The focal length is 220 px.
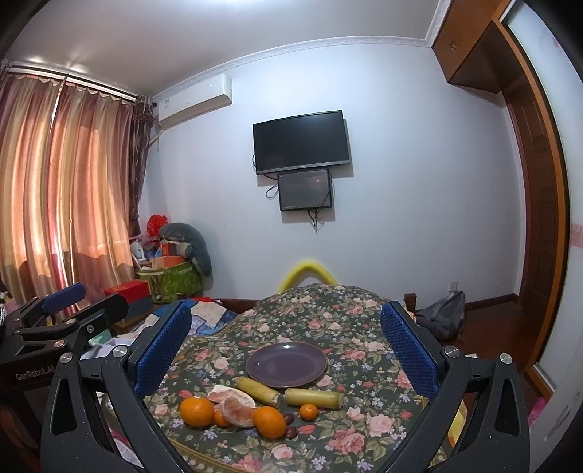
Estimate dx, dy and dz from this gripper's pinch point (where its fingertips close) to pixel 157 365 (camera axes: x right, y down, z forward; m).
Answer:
(-0.055, 0.016, -0.056)

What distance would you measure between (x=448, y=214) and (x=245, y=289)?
1.840 metres

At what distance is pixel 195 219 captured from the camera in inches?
78.14

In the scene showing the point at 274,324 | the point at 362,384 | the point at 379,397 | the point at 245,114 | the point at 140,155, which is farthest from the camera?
the point at 140,155

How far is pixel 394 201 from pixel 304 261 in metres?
0.847

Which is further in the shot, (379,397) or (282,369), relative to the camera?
(282,369)

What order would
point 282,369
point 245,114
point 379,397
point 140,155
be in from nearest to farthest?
point 379,397, point 282,369, point 245,114, point 140,155

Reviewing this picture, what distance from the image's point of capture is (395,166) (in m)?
1.497

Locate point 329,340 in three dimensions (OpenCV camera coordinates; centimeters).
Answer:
(13.1, 29.3, 61.3)

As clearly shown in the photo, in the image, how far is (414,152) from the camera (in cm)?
143.6

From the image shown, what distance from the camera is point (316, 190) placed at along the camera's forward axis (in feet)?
5.253

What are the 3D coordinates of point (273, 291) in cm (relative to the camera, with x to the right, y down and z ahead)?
(-10.0, 42.8, 188.7)

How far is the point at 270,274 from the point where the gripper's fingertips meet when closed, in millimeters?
1760

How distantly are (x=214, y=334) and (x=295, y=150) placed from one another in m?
1.361

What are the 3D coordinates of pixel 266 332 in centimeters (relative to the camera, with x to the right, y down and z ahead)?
(-6.2, 31.2, 73.3)

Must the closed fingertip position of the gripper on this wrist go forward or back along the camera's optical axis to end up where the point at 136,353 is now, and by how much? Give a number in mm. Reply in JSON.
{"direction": "back", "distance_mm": 62}

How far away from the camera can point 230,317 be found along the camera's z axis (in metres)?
1.212

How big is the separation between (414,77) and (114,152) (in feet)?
9.231

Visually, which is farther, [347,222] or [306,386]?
[347,222]

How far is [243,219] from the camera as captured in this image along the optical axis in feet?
6.113

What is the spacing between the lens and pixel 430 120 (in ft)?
4.428

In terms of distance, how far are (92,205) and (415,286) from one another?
9.206ft

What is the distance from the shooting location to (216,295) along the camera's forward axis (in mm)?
2039

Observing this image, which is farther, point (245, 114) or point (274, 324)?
point (245, 114)

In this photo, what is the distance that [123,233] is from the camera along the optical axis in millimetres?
1653

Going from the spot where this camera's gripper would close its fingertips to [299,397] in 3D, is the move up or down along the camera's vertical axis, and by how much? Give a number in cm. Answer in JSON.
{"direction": "down", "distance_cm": 25.9}

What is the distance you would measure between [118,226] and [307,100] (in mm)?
1959
